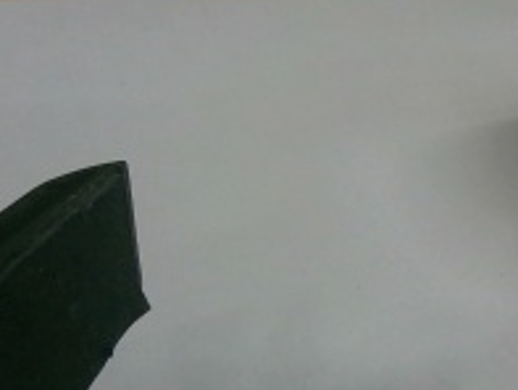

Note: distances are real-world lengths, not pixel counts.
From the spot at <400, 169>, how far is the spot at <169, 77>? approximately 12.5 cm
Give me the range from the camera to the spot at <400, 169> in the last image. approximately 24.4 cm
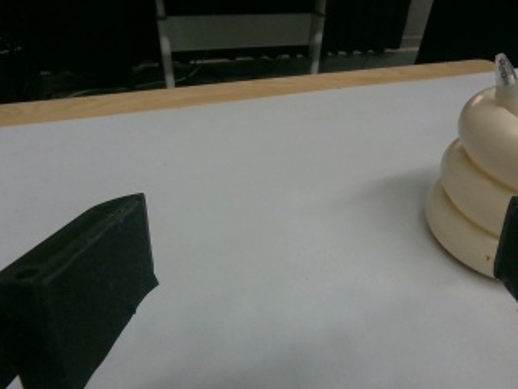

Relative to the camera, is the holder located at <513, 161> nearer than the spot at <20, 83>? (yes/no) yes
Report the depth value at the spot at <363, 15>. approximately 232.3 cm
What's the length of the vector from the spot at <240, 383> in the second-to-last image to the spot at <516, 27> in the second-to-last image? approximately 29.7 cm
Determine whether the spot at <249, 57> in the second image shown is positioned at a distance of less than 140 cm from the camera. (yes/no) no
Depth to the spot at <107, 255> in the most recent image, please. approximately 7.4 cm
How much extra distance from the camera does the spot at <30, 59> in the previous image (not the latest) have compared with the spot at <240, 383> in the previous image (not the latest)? approximately 12.8 cm
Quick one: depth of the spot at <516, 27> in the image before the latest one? approximately 35.0 cm
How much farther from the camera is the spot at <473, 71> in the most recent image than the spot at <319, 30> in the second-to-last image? 23.2 cm
